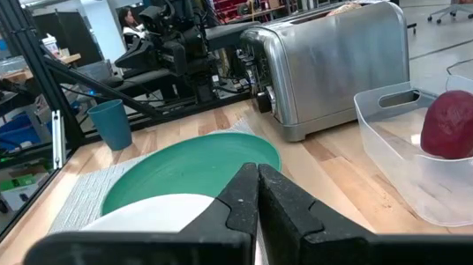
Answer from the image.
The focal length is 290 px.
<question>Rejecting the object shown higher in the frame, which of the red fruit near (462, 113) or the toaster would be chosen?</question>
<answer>the red fruit</answer>
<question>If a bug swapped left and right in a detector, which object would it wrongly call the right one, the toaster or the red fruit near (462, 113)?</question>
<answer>the toaster</answer>
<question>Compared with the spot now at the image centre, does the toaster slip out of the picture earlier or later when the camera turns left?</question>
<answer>earlier</answer>
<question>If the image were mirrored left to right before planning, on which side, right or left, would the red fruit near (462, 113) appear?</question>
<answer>left</answer>
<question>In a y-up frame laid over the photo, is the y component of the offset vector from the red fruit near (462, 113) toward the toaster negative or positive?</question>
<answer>positive</answer>
